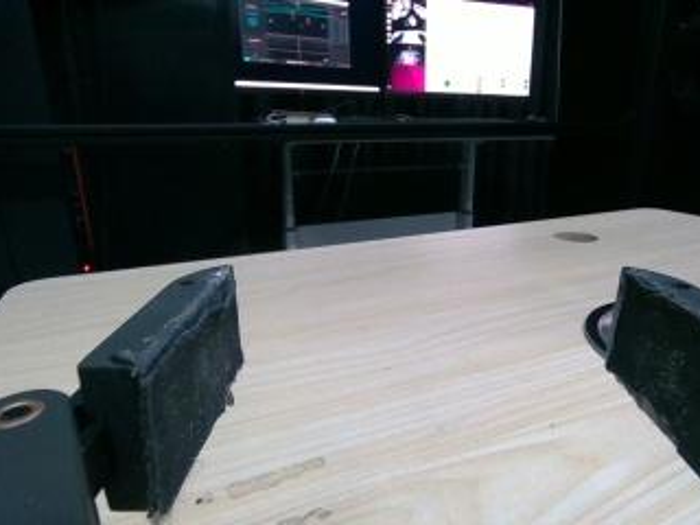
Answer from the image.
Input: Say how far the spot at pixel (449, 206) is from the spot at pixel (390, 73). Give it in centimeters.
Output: 45.8 cm
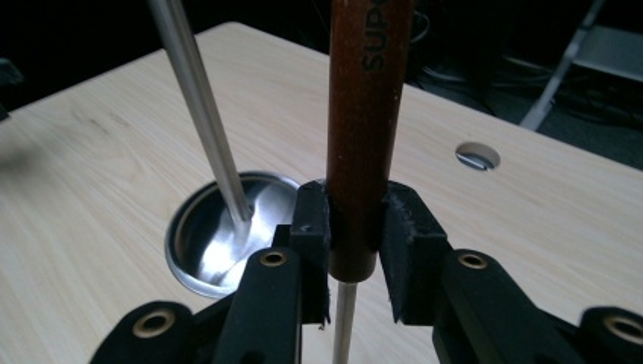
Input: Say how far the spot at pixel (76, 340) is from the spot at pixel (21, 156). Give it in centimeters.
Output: 28.0 cm
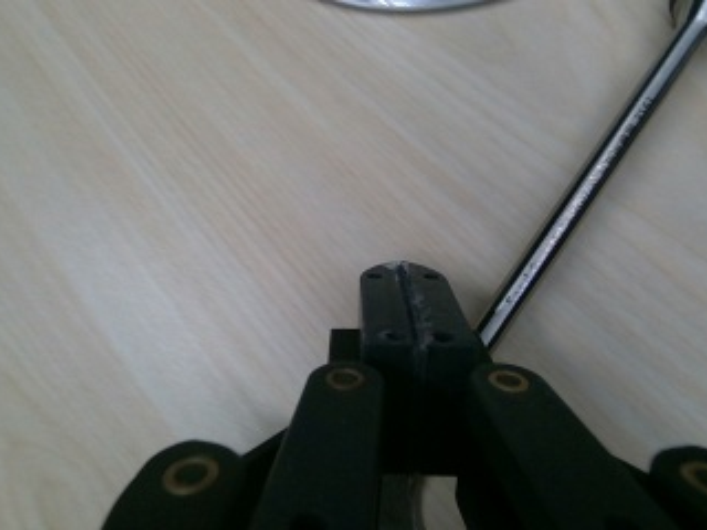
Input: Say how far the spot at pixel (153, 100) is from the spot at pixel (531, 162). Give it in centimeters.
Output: 10.7 cm
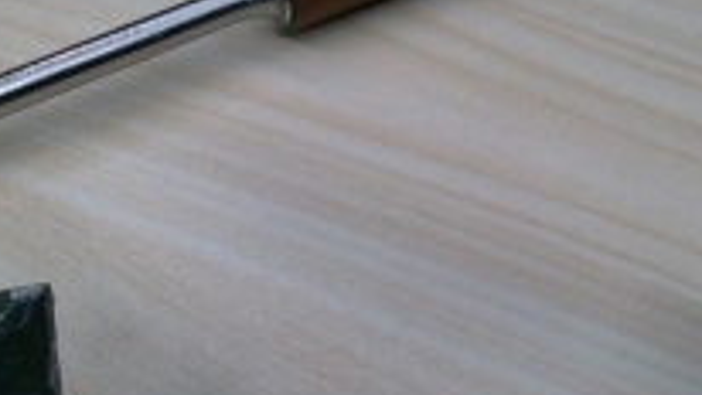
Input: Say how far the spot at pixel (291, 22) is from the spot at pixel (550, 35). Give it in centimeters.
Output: 5.2 cm
